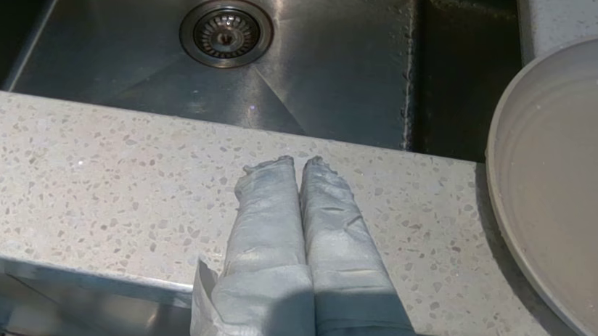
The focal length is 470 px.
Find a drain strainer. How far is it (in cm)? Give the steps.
Pixel: (227, 28)
Opposite edges: (180, 33), (271, 33)
Span in the image = 271 − 180 = 91 px
Actual span ≈ 11.7 cm
Distance from the camera = focal length × actual span / span in the image = 470 × 11.7 / 91 = 60.4 cm
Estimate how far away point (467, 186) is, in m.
0.255
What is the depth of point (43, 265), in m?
0.239
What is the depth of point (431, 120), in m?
0.489
